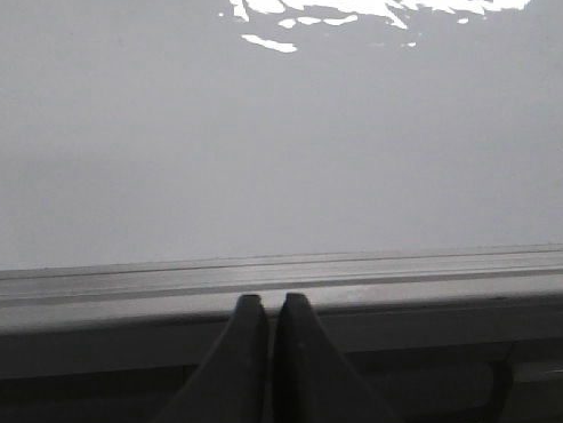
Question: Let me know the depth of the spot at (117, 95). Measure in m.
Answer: 0.194 metres

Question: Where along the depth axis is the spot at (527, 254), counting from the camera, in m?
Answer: 0.204 metres

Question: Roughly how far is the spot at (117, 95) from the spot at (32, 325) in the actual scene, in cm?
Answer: 8.0 centimetres

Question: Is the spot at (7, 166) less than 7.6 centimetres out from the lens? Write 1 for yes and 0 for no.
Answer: 0

